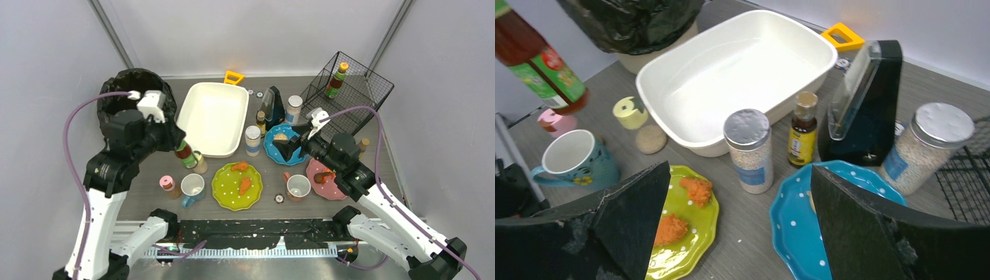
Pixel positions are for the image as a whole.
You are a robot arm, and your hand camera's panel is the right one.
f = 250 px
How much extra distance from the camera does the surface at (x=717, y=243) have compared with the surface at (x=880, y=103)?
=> 0.058 m
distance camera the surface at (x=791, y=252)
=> 0.351 m
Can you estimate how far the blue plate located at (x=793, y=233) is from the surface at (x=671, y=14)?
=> 0.453 m
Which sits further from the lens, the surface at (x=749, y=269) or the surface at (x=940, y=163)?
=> the surface at (x=749, y=269)
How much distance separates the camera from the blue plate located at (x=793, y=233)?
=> 0.366 m
